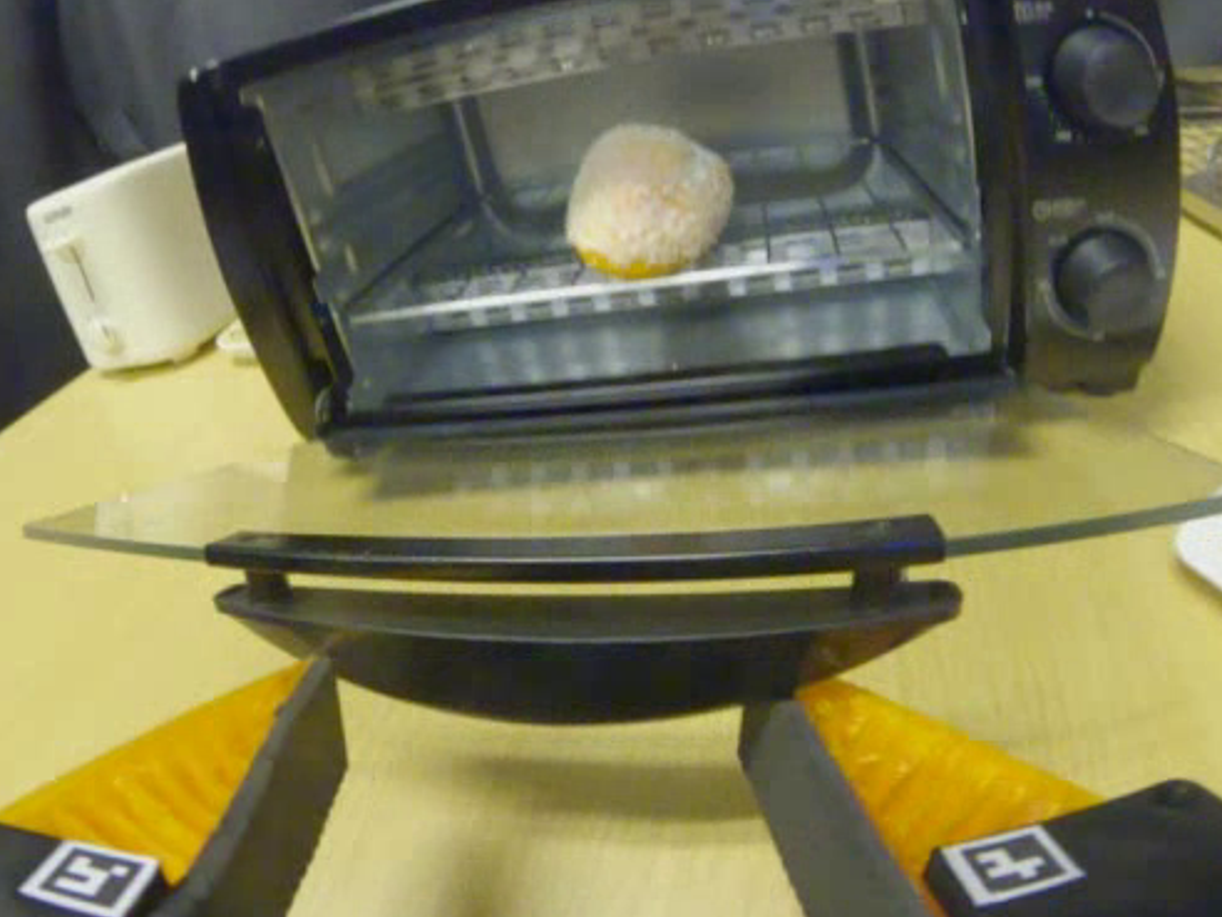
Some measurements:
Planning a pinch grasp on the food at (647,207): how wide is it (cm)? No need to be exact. 6 cm
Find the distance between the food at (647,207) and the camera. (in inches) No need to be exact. 11 in
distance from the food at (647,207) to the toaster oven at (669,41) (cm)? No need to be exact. 7 cm
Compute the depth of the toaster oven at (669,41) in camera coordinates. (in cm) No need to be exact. 27 cm
